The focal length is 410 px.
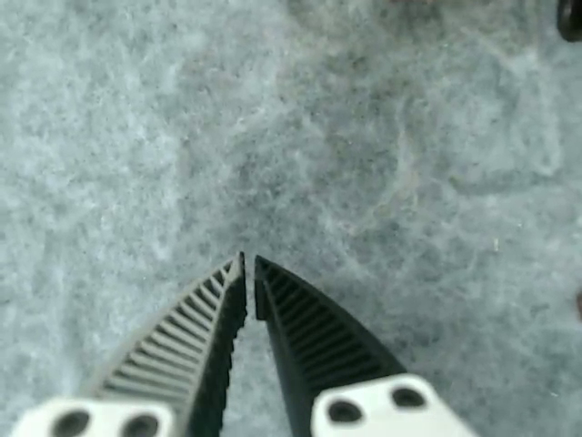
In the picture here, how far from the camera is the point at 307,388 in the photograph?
77 mm

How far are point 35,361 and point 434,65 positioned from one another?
159 mm

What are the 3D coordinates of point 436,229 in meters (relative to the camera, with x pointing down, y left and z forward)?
(0.003, -0.045, 0.126)

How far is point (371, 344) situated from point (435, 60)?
3.45 inches

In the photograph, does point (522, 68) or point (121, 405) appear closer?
point (121, 405)

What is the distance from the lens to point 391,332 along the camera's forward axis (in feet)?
0.421

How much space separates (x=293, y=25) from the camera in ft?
0.412

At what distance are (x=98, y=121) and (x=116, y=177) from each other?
1.9cm

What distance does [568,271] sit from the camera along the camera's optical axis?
0.124 meters

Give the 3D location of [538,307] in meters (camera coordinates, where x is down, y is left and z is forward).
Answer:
(0.026, -0.076, 0.125)

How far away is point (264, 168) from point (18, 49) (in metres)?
0.089

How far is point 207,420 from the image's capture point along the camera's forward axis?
0.078 metres

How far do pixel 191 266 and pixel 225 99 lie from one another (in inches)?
2.11

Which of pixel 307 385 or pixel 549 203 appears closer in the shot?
pixel 307 385

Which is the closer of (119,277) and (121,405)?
(121,405)

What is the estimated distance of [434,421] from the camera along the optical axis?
0.212 feet

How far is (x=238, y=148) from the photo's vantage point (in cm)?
12.9

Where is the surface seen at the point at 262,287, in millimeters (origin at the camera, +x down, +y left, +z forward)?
(18, 8, 112)

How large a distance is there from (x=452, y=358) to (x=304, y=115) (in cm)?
8.8

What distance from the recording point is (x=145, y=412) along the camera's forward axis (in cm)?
6.7

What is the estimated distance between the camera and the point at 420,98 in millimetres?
125
